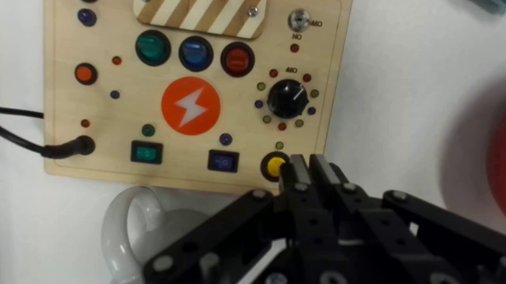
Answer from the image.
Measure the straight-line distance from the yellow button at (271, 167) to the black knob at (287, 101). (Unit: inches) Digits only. 2.0
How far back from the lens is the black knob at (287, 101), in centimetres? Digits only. 18.4
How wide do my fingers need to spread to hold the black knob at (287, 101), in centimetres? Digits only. 2.6
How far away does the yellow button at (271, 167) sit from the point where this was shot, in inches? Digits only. 8.1
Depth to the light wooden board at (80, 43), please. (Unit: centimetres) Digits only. 18.7
